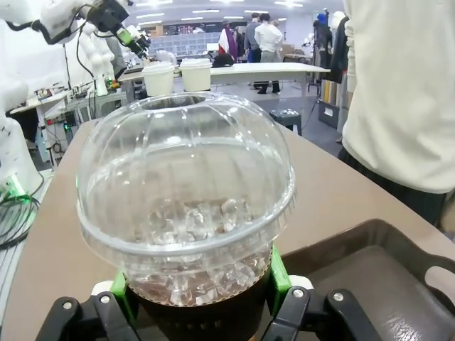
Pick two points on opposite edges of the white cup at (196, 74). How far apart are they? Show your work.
Actual span ≈ 8.6 cm
Opposite edges: (182, 75), (210, 74)
Span in pixels = √((210 - 182)² + (75 - 74)²) = 28 px
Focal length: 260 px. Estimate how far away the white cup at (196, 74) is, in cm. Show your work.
Distance from the camera = focal length × actual span / span in pixels = 260 × 8.6 / 28 = 79.9 cm
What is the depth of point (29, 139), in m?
2.393
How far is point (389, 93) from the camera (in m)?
0.428
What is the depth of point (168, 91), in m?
0.644
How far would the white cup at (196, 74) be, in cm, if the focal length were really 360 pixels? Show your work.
Distance from the camera = focal length × actual span / span in pixels = 360 × 8.6 / 28 = 110.6 cm
